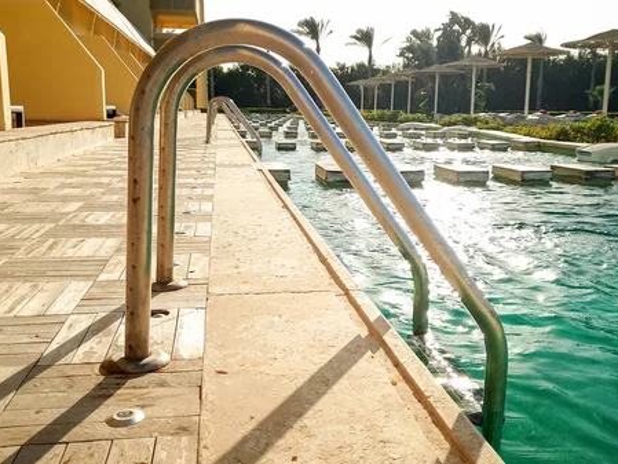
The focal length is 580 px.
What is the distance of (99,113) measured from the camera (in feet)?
38.5

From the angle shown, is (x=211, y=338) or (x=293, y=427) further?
(x=211, y=338)

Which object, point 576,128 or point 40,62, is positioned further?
point 576,128

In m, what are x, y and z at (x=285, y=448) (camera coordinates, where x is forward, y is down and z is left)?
(1.46, 0.54, 0.06)

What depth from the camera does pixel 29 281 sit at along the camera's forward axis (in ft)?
9.34

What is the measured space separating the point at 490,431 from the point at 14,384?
1515 mm

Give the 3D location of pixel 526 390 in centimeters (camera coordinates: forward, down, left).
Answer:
(287, 78, -108)

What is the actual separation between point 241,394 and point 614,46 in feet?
70.2

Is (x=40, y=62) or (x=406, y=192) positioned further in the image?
(x=40, y=62)

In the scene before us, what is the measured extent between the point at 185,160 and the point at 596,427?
282 inches

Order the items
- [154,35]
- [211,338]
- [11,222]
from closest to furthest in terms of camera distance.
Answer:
[211,338] → [11,222] → [154,35]

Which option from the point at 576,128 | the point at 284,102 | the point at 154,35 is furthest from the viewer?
the point at 284,102

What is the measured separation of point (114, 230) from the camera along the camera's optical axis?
4039 mm

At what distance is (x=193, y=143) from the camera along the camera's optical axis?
11.9 m

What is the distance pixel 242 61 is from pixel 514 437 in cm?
190

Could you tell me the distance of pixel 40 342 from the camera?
2.13 meters

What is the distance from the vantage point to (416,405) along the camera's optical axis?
1687mm

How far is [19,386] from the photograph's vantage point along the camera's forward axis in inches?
70.3

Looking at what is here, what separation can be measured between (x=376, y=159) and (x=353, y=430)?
745 millimetres

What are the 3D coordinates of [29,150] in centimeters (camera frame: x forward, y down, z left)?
(713, -98, 337)

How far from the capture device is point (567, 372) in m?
3.02

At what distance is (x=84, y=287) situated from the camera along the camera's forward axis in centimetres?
279

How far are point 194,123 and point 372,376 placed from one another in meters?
20.1
